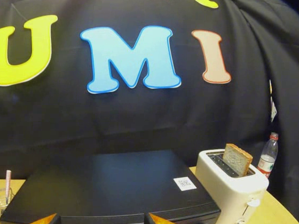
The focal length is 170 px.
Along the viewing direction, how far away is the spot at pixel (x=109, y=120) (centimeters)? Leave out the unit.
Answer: 59.5
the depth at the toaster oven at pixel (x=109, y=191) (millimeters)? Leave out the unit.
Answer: 223
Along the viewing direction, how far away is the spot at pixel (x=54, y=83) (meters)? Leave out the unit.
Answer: 0.517
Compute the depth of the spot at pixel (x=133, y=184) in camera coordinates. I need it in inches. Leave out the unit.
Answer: 9.8
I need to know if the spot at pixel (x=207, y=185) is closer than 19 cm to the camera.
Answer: no
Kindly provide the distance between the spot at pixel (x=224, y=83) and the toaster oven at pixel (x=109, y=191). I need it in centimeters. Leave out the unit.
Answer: 74.1
